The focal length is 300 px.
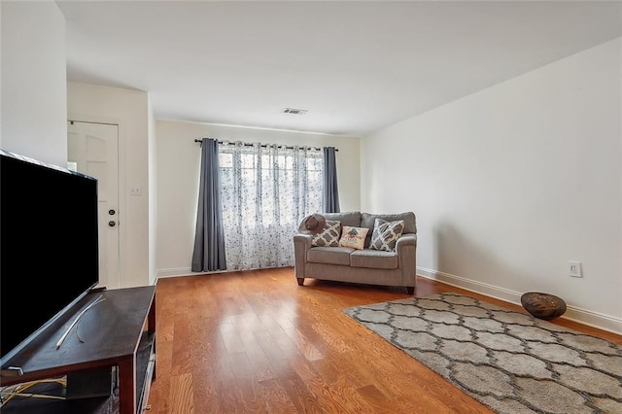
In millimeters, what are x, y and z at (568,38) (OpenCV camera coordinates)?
(1987, -1303, 2355)

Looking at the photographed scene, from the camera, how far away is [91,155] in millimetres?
3121

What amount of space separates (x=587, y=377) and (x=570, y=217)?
4.78 ft

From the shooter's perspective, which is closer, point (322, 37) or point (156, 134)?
point (322, 37)

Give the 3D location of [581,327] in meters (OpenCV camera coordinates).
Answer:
(2.28, 1.01, 2.57)

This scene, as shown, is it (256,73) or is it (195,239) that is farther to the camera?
(195,239)

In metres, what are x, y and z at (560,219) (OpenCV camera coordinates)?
(2.27, 0.11, 2.78)

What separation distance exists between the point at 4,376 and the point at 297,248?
127 inches

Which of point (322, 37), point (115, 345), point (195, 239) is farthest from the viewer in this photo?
point (195, 239)

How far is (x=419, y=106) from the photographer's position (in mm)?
3992

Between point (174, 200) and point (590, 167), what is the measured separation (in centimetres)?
480

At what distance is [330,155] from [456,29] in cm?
334

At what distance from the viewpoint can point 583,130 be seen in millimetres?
2613

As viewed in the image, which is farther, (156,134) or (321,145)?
(321,145)

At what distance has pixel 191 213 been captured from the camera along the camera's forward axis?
460 cm

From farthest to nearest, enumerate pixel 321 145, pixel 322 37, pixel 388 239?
pixel 321 145 → pixel 388 239 → pixel 322 37

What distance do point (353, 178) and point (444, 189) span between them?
2.05 meters

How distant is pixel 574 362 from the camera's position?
1.96 m

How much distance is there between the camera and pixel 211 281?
421cm

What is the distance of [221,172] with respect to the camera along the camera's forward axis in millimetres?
4711

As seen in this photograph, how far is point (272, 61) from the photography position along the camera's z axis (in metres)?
2.65

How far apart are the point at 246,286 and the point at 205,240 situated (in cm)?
107

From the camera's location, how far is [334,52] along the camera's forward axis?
2.50 metres
